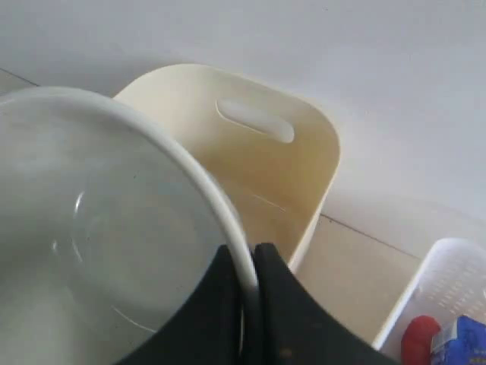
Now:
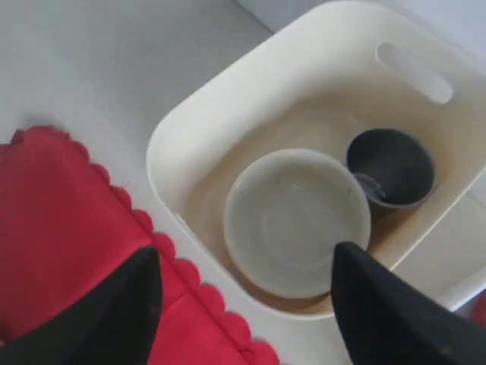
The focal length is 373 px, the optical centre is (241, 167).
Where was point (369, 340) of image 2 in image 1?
on the gripper
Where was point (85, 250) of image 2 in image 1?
out of view
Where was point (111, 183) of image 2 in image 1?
out of view
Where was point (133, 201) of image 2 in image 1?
out of view
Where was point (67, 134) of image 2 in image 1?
out of view
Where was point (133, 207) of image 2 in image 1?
out of view
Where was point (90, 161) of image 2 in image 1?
out of view
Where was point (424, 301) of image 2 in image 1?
on the gripper
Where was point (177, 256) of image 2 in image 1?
out of view
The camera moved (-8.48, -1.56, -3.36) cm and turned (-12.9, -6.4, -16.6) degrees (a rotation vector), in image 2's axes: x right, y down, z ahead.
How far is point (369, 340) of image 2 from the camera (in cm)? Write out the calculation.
In image 1: it moves with the camera, so can't triangulate
Depth ≈ 9.2 cm
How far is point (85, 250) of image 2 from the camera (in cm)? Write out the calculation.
In image 1: out of view, so can't triangulate
Depth ≈ 37.0 cm
